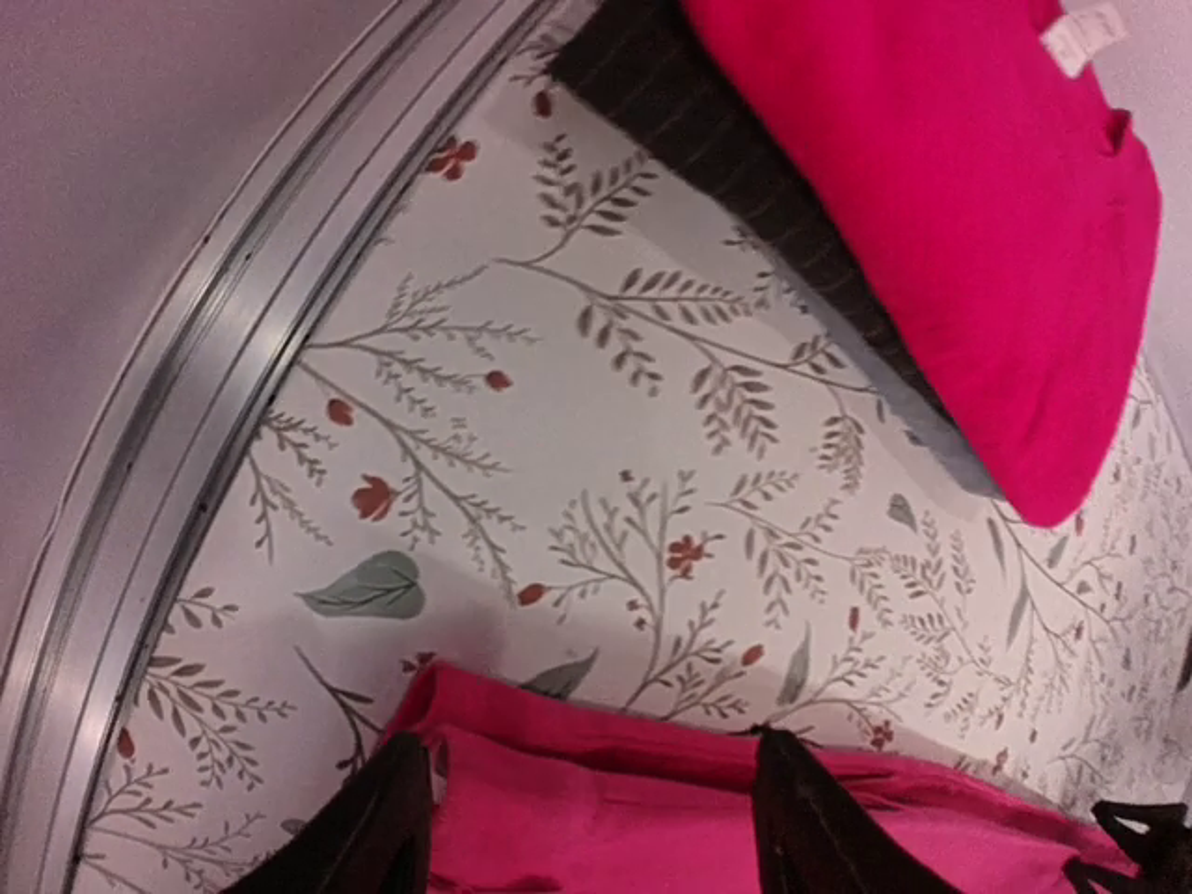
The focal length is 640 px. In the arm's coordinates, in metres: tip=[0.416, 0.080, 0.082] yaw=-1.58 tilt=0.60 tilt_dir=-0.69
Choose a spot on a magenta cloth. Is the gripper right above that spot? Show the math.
Magenta cloth: at (991, 194)
Going straight down, the gripper lands at: (476, 625)
Gap right in the image ≈ 0.134 m
Gap up in the image ≈ 0.124 m
Image right, in the arm's axes = (cos(yaw), sin(yaw)) = (cos(-1.58), sin(-1.58)) = (-0.009, -1.000)
Image up, in the arm's axes = (-sin(yaw), cos(yaw)) = (1.000, -0.009)
Move = gap right × image right + gap up × image up = 0.134 × (-0.009, -1.000) + 0.124 × (1.000, -0.009) = (0.123, -0.135) m
Goal = tip + move = (0.416, 0.080) + (0.123, -0.135) = (0.539, -0.055) m
Distance to move = √(0.123² + (-0.135)²) = 0.183 m
Lined up (within 0.02 m)? 0.183 ≥ 0.02, so no
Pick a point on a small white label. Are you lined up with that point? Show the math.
Small white label: at (1070, 54)
Going straight down, the gripper lands at: (476, 625)
Gap right in the image ≈ 0.216 m
Gap up in the image ≈ 0.211 m
Image right, in the arm's axes = (cos(yaw), sin(yaw)) = (cos(-1.58), sin(-1.58)) = (-0.009, -1.000)
Image up, in the arm's axes = (-sin(yaw), cos(yaw)) = (1.000, -0.009)
Move = gap right × image right + gap up × image up = 0.216 × (-0.009, -1.000) + 0.211 × (1.000, -0.009) = (0.209, -0.218) m
Goal = tip + move = (0.416, 0.080) + (0.209, -0.218) = (0.625, -0.138) m
Distance to move = √(0.209² + (-0.218)²) = 0.302 m
Lined up (within 0.02 m)? 0.302 ≥ 0.02, so no
